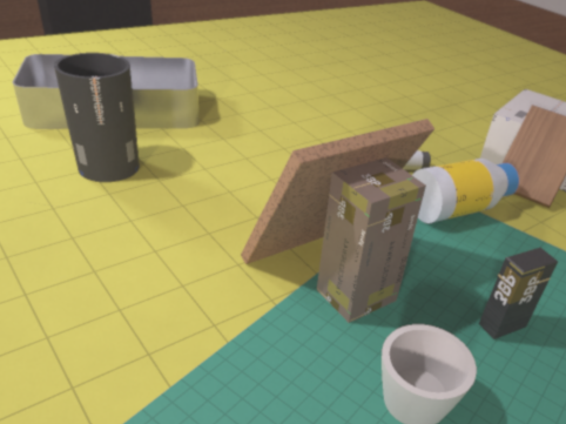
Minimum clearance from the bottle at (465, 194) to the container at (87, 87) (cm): 23.9
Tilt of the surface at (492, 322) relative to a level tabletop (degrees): 90
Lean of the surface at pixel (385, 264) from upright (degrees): 0
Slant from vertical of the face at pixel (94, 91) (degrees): 1
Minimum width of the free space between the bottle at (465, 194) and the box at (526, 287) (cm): 9.9
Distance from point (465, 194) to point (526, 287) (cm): 12.8
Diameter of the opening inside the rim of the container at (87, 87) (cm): 5.0
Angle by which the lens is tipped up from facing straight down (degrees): 55
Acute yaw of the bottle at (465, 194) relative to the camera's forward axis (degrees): 64
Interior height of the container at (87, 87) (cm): 8.6
